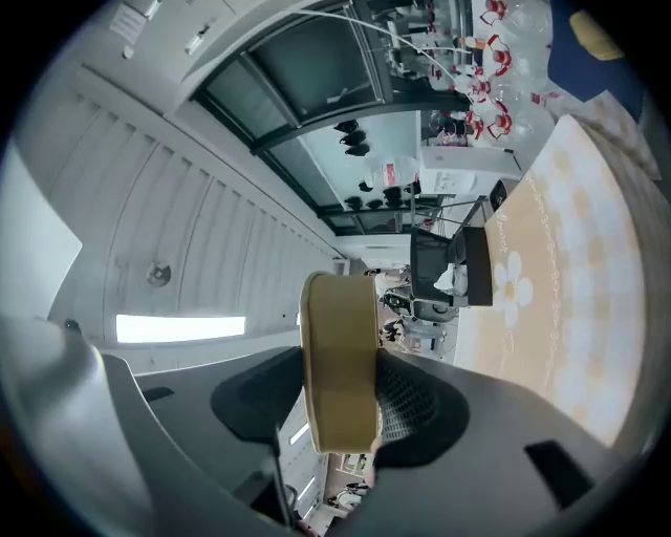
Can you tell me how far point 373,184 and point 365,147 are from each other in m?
0.844

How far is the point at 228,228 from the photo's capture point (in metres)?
2.142

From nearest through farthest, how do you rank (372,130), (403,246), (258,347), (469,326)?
(469,326) → (372,130) → (258,347) → (403,246)

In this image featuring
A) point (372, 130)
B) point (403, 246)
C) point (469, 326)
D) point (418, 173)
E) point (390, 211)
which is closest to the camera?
point (469, 326)

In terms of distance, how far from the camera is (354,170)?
234.7 cm

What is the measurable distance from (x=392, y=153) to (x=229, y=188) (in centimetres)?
252.7

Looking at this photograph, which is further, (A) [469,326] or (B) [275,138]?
(B) [275,138]

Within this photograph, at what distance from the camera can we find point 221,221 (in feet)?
6.673

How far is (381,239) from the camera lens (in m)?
4.583

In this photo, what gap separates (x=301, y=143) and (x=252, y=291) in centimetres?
253.3

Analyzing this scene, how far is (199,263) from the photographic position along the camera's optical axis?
69.25 inches

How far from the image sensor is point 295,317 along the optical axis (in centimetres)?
381.9

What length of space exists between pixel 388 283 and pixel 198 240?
2.692m

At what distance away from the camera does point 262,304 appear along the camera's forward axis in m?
2.857

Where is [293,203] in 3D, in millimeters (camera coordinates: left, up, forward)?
(931, 1403, 3055)

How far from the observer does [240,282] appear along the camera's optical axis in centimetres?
240.8

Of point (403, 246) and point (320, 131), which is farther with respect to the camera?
point (403, 246)

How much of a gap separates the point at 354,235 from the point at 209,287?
4109 mm

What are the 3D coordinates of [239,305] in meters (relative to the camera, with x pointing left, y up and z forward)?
(1.644, -0.557, 2.376)

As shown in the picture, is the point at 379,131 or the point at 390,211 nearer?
the point at 379,131

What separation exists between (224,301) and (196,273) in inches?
24.28

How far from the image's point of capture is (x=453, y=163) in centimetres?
106.9

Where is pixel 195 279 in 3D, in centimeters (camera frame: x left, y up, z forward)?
(190.9, -9.6, 170.7)
